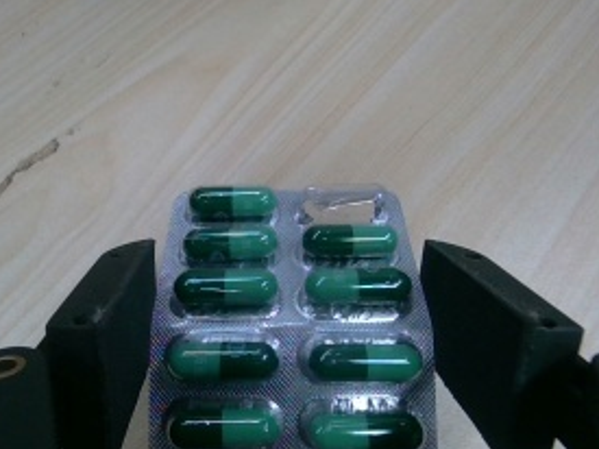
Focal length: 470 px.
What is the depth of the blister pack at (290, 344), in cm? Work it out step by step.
Physical size ~ 5.0 cm
Edge pixels: (153, 344), (430, 344)
Apparent size = 430 - 153 = 277 px
Depth = focal length * physical size / apparent size = 470 * 5.0 / 277 = 8.5 cm
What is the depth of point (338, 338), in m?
0.084
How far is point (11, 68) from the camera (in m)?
0.189
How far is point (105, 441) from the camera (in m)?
0.070
